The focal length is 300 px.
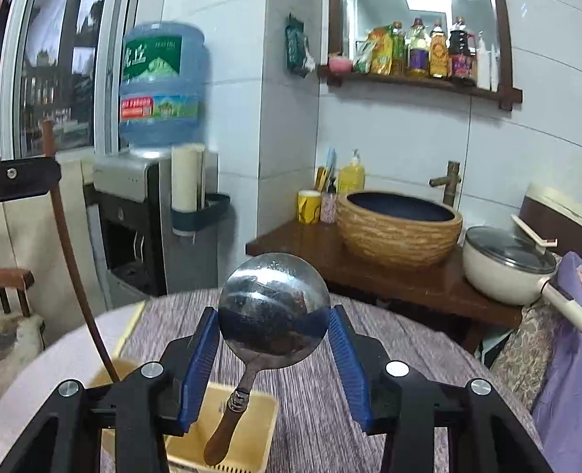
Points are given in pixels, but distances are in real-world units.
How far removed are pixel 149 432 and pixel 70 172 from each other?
99.1cm

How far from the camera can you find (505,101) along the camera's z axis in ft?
2.328

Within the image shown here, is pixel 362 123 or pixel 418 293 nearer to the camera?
pixel 418 293

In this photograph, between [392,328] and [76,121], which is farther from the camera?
[76,121]

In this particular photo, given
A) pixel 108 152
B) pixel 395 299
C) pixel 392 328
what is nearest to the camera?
pixel 392 328

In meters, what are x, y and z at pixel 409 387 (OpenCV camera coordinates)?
(0.033, 0.041, 0.068)

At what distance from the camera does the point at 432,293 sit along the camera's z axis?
0.627 m

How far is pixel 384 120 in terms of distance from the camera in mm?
983

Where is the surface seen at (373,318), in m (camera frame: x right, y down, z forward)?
(0.158, 0.155, 0.531)

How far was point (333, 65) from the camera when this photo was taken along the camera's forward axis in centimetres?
91.7

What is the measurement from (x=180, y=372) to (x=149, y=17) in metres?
1.230

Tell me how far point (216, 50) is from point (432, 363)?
98.7 cm

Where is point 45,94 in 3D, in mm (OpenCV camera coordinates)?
(-787, -469, 621)

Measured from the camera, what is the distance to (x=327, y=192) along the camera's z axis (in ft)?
3.450

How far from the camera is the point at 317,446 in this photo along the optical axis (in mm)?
279

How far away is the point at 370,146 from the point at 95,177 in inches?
37.80

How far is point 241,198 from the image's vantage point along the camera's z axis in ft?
2.924

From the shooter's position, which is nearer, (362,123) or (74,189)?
(74,189)

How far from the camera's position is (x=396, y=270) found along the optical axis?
0.728 m

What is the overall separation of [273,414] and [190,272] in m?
0.777

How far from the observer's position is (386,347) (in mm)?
455

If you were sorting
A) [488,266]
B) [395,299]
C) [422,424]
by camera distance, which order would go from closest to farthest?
[422,424]
[488,266]
[395,299]

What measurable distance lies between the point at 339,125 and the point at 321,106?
0.345 ft
